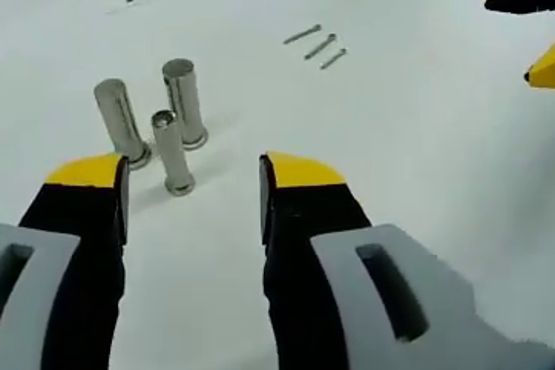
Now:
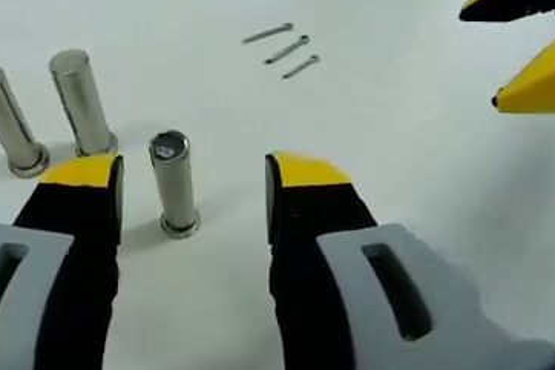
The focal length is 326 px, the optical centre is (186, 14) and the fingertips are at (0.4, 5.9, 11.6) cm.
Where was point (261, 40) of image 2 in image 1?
[298, 41]
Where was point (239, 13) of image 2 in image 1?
[272, 18]
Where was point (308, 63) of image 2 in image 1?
[338, 56]
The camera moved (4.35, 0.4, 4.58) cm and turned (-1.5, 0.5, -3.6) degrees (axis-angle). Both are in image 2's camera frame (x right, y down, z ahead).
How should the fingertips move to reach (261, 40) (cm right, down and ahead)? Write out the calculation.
In image 1: (298, 41)
Lens distortion: too large to triangulate
Depth ≈ 27.0 cm
Right of the camera ≈ 6.4 cm
Down from the camera ≈ 2.3 cm
Offset = (right, down, depth) - fingertips = (6.4, 2.3, 27.0) - (0.4, 5.9, 11.6) = (6.0, -3.6, 15.4) cm
If I closed now, would that point be between the fingertips? no
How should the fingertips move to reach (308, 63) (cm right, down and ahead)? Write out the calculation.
In image 1: (338, 56)
Lens distortion: too large to triangulate
Depth ≈ 23.8 cm
Right of the camera ≈ 9.5 cm
Down from the camera ≈ 3.8 cm
Offset = (right, down, depth) - fingertips = (9.5, 3.8, 23.8) - (0.4, 5.9, 11.6) = (9.1, -2.1, 12.2) cm
If I closed now, would that point be between the fingertips? no
